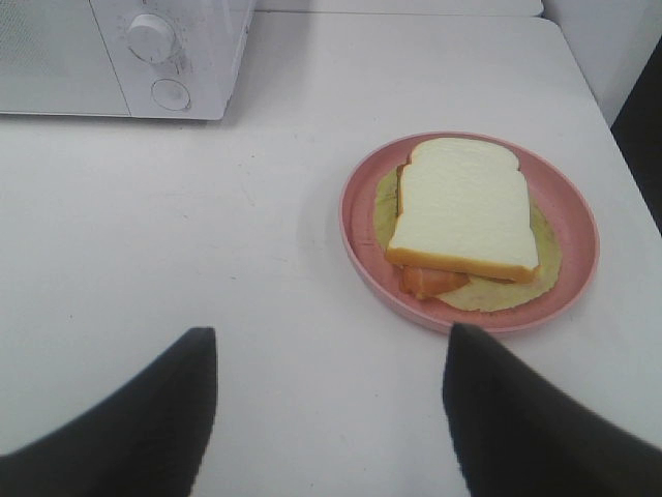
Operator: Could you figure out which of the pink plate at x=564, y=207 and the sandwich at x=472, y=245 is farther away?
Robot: That's the pink plate.
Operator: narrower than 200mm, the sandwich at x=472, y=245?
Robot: Yes
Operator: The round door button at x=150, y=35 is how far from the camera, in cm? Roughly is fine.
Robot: About 43cm.
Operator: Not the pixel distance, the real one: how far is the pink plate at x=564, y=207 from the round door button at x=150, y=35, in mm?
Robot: Around 377mm, point to point.
